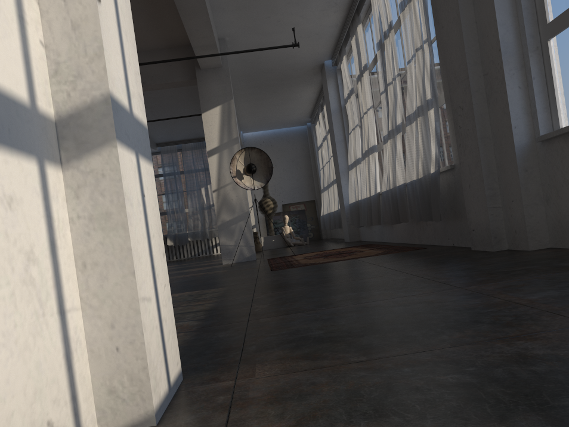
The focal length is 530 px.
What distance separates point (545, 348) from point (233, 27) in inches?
337

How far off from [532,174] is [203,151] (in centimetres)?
1485

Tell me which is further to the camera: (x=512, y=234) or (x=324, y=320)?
(x=512, y=234)

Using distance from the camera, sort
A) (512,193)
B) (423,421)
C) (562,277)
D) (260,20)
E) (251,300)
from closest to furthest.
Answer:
(423,421)
(562,277)
(251,300)
(512,193)
(260,20)

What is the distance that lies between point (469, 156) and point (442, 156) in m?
1.37

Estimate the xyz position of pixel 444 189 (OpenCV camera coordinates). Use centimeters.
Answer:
(177, -26, 581)

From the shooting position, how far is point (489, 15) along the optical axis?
4230 millimetres

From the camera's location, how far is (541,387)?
1121mm

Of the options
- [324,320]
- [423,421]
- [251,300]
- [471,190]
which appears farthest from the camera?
[471,190]

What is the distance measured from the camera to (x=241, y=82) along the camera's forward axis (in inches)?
482

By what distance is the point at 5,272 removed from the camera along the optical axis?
93cm

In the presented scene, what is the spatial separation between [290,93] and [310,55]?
2.89m

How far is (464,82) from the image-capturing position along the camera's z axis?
15.1 ft

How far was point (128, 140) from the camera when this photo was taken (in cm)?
140

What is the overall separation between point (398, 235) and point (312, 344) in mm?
6454

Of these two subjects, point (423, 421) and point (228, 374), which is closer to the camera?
point (423, 421)

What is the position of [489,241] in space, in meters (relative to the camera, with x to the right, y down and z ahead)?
(1.77, 0.24, 4.49)

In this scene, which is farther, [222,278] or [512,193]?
[222,278]

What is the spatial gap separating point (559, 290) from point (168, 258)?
647 inches

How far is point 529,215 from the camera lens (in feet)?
13.4

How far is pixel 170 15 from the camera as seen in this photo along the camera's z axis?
8277mm

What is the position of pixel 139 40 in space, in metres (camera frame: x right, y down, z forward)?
(-2.46, -2.92, 9.11)

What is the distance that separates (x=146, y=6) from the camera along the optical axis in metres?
7.87
